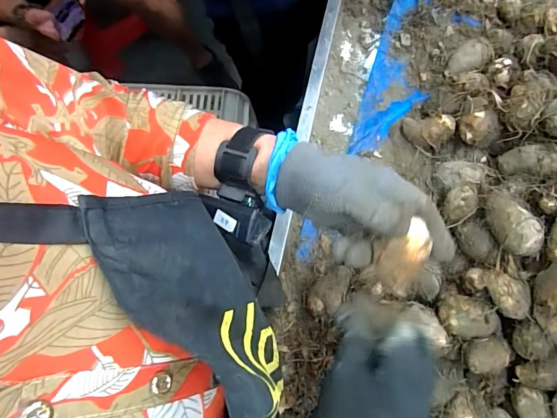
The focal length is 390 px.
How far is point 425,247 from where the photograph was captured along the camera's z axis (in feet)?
0.93

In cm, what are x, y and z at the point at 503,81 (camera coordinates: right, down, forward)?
(30.3, -17.2, 50.1)

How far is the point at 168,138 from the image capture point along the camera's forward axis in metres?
0.34

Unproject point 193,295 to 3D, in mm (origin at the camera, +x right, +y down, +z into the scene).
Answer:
(-52, 54, 245)

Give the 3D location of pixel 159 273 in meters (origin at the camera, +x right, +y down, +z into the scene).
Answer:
(-0.069, 0.037, 0.231)

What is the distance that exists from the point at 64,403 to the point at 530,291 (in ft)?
1.31

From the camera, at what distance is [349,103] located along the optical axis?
55.4cm

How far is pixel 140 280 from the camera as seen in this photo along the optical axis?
220 millimetres

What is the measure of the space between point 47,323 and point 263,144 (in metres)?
0.20

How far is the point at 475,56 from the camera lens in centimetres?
52.0

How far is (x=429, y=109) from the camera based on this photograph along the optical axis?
1.681ft

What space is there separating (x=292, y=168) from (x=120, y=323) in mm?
162

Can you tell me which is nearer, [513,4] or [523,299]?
[523,299]

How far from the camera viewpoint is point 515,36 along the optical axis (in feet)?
1.69

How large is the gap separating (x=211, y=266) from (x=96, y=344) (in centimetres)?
8.4

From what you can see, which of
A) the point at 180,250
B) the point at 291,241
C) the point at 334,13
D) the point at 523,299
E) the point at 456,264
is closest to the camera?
the point at 180,250

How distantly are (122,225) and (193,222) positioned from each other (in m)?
0.05

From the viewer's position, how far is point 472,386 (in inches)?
16.35

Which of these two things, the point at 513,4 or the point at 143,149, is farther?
the point at 513,4

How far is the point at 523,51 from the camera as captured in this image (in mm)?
486

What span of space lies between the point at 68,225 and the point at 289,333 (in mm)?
332

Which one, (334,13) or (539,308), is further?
(334,13)

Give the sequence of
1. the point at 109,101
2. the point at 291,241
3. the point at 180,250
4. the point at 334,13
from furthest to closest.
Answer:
1. the point at 334,13
2. the point at 291,241
3. the point at 109,101
4. the point at 180,250
